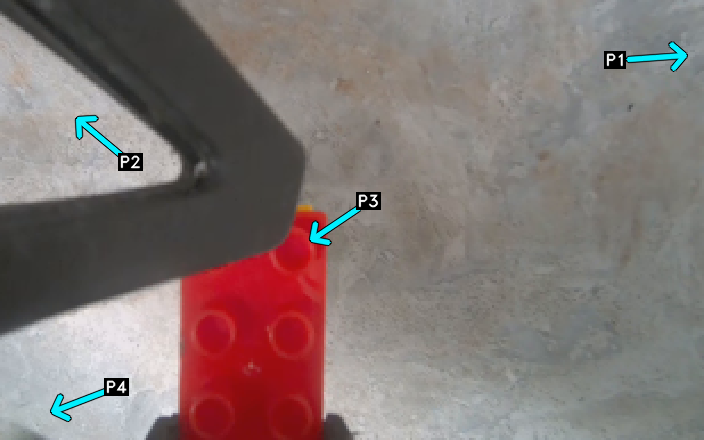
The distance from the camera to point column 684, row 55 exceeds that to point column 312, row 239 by 135 mm.
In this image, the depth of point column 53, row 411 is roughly 169 mm.
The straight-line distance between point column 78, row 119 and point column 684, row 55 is 276 mm.
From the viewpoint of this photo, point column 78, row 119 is 165 mm away.
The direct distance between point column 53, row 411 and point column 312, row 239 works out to 173 mm.
